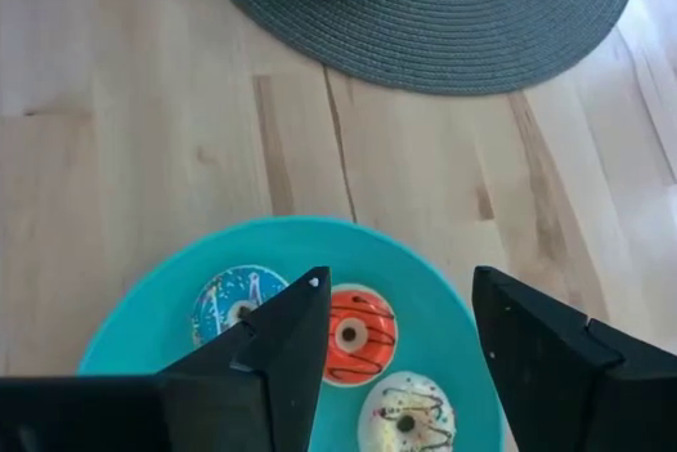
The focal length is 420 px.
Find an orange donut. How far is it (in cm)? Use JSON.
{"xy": [363, 318], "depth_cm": 20.4}
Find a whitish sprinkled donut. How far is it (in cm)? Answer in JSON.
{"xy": [406, 419], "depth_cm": 20.1}
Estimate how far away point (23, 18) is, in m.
0.23
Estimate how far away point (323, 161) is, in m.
0.25
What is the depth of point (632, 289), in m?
0.27
